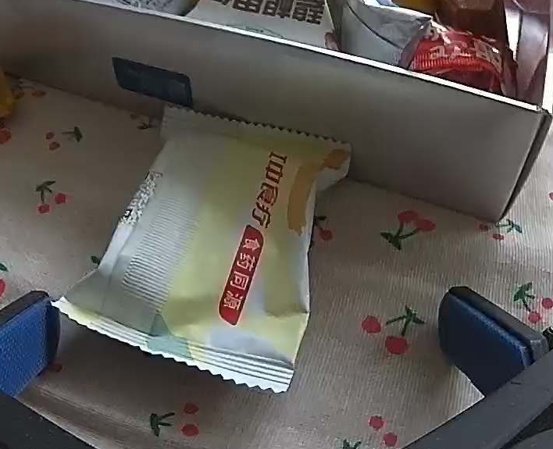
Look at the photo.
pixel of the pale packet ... [218, 248]
